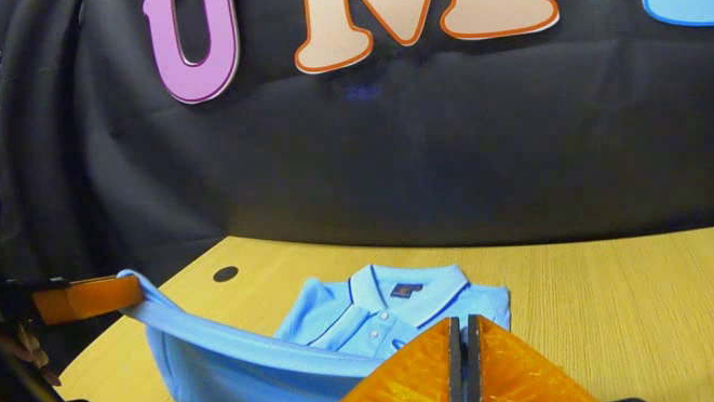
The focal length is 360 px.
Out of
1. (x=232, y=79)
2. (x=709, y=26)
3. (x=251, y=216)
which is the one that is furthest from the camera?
(x=251, y=216)

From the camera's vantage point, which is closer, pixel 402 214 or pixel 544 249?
pixel 544 249

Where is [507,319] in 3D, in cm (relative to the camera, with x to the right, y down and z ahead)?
(15.7, 15.6, 34.2)

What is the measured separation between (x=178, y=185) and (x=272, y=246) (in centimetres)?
25.6

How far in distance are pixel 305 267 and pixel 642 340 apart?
19.63 inches

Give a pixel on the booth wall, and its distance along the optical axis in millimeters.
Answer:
[462,129], 414 millimeters

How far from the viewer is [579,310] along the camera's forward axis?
1.024 feet

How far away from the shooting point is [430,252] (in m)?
0.518

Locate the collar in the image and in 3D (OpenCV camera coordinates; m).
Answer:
(403, 289), at (0.058, 0.138, 0.461)

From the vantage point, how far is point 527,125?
377 mm

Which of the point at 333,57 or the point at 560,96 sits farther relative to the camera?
the point at 333,57

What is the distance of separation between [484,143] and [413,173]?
11.1cm

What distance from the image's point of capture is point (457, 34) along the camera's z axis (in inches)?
14.19

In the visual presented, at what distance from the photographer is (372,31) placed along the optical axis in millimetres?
394

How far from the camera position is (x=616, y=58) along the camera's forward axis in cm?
29.3

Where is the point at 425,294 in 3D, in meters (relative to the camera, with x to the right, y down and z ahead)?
(0.081, 0.138, 0.426)

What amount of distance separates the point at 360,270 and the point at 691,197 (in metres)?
0.513

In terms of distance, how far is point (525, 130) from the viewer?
381 millimetres

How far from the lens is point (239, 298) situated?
530 mm
